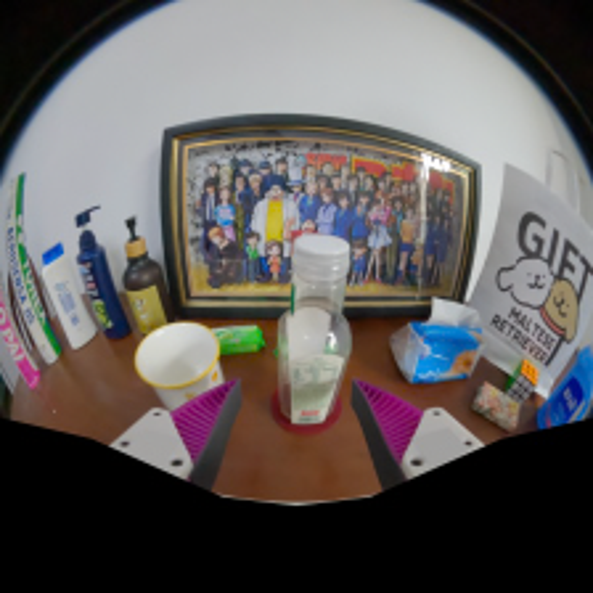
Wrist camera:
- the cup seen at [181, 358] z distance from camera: 10.0 in
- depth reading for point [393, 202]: 13.7 in
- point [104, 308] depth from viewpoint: 11.2 in
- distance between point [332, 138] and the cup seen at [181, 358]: 15.3 in
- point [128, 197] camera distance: 13.9 in
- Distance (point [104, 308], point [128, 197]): 9.5 in
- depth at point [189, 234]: 13.7 in
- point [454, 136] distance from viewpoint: 12.8 in
